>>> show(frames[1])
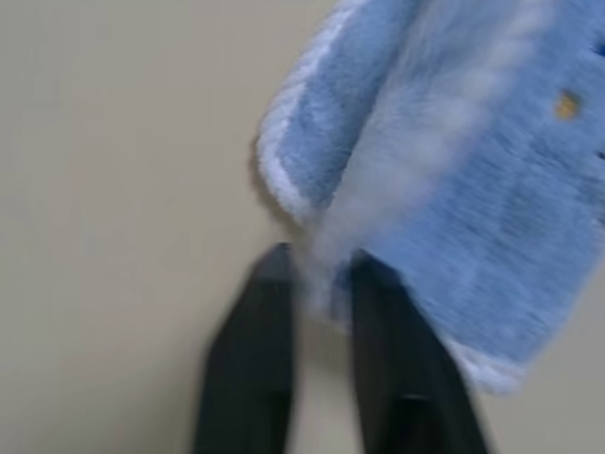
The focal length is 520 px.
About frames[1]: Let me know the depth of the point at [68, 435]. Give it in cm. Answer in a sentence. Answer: From where the picture was taken, the point at [68, 435] is about 18.9 cm away.
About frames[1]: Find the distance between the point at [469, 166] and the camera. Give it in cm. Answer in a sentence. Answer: Looking through the camera, the point at [469, 166] is about 14.9 cm away.
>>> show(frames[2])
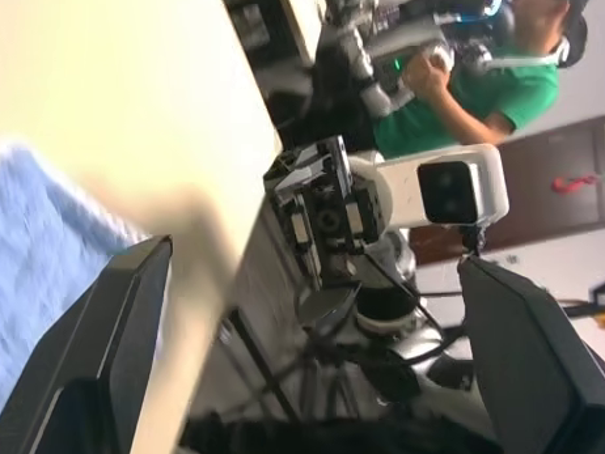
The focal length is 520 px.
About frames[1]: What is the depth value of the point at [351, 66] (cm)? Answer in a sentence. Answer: The z-distance from the camera to the point at [351, 66] is 16.3 cm.
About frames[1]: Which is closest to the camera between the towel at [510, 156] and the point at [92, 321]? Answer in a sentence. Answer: Of the towel at [510, 156] and the point at [92, 321], the lower depth value goes to the towel at [510, 156].
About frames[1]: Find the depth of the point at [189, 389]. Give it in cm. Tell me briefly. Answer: The point at [189, 389] is at a depth of 18.0 cm.
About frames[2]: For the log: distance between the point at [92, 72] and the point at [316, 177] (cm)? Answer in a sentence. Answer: The straight-line distance between the point at [92, 72] and the point at [316, 177] is 16.1 cm.
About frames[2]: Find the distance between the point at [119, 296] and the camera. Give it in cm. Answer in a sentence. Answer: The range from the camera to the point at [119, 296] is 9.4 cm.
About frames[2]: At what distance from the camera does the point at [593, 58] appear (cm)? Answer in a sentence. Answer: From the lens, the point at [593, 58] is about 319.4 cm away.
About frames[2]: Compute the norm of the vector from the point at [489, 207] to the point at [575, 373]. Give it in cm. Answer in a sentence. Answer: As the crow flies, the point at [489, 207] to the point at [575, 373] is 33.9 cm.
